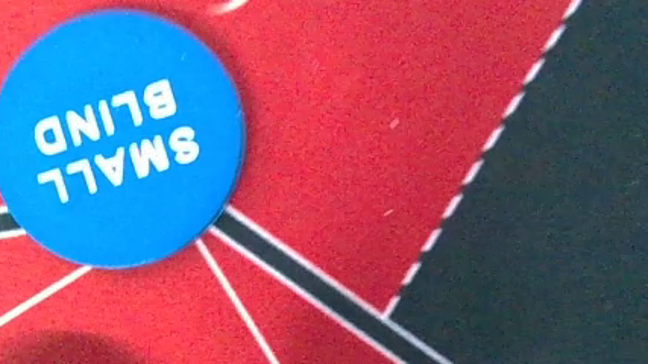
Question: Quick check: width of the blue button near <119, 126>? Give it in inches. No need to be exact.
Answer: Approximately 2 inches.

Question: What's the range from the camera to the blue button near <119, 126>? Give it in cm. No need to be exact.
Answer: Approximately 11 centimetres.

